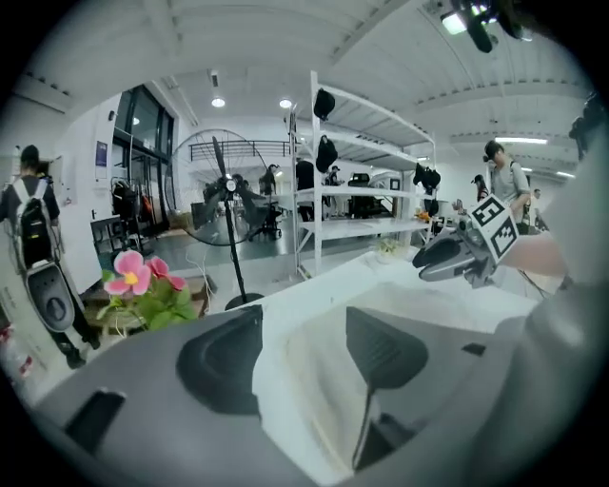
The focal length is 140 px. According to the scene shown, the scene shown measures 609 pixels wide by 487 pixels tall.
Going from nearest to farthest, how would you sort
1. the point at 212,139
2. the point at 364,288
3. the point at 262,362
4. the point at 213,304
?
1. the point at 262,362
2. the point at 364,288
3. the point at 212,139
4. the point at 213,304

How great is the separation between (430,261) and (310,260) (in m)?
1.712

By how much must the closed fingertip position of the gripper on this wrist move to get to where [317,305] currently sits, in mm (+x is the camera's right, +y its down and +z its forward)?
(18, 77, 158)

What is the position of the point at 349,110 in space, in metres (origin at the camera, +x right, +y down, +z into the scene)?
(0.458, -1.298, 1.113)

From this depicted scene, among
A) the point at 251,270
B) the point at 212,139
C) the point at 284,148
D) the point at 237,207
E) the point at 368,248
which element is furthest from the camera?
the point at 284,148

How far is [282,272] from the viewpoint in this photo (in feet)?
5.847

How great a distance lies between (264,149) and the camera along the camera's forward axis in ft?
18.729

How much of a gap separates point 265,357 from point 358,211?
268.4 cm

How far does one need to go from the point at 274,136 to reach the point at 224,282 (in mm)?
6517

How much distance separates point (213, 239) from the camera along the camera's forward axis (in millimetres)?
852

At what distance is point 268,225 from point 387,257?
251.1 cm

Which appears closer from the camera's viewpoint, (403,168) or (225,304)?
(225,304)

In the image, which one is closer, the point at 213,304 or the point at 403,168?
the point at 213,304

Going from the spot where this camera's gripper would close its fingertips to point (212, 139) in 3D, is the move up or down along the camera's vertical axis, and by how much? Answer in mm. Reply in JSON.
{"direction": "up", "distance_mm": 676}

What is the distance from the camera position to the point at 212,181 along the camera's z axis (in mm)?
815

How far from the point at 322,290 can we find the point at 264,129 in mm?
7257

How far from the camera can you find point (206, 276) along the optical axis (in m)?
1.413

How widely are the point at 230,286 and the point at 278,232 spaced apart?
1.463 metres

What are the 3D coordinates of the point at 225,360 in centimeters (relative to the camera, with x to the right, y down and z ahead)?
(-4.0, 6.2, 5.5)

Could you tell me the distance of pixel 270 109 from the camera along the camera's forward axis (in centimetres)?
492.7

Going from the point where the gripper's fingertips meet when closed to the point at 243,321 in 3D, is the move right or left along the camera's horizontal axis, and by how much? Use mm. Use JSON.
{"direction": "left", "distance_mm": 43}

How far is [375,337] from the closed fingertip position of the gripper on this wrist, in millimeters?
57

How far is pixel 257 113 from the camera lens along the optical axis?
192.38 inches

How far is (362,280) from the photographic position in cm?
34.8

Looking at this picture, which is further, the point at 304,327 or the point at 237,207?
the point at 237,207

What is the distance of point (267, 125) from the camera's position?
523.3cm

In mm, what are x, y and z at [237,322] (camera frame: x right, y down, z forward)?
(-37, 46, 69)
